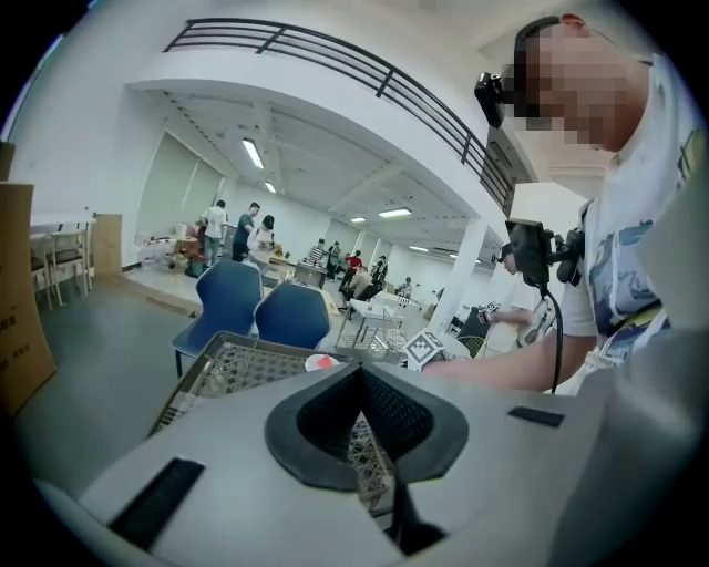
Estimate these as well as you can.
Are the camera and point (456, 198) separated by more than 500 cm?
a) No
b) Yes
a
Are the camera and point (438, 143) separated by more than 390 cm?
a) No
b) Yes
a
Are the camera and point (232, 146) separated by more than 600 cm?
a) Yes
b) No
b
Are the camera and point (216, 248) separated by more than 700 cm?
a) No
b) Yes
a
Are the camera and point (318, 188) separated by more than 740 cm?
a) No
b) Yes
a
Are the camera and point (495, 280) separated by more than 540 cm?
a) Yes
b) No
b
